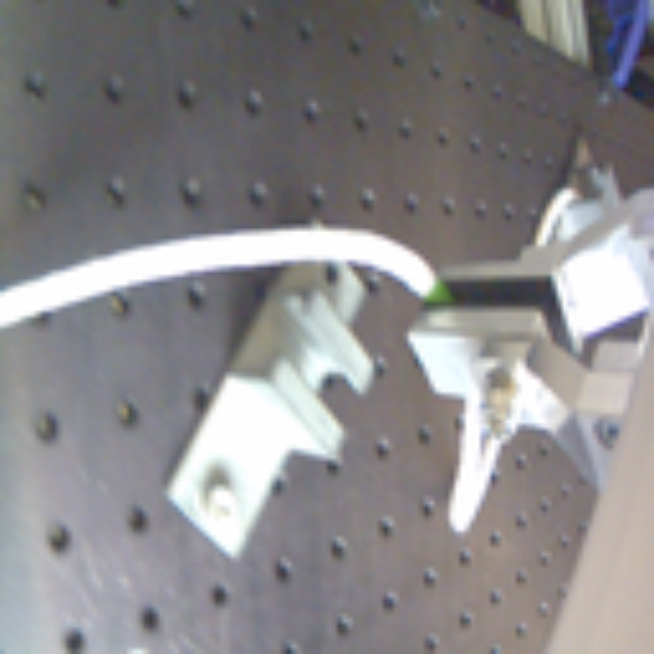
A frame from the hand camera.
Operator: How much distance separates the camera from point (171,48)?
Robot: 17.8 cm.
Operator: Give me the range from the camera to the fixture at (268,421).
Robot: 19.0 cm.
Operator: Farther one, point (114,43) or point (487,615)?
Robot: Point (487,615).
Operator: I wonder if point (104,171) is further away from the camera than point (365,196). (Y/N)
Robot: N.
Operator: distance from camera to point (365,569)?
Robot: 22.3 cm.
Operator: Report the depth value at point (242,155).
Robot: 19.4 cm.
